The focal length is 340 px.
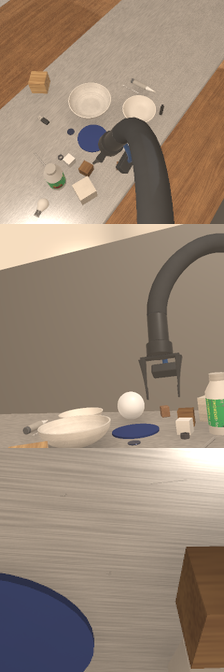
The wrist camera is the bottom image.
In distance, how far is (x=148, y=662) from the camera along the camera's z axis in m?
0.189

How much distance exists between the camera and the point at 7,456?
0.337 feet

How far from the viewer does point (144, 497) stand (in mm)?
115

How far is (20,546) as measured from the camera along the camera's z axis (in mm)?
128

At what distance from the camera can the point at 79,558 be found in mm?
133
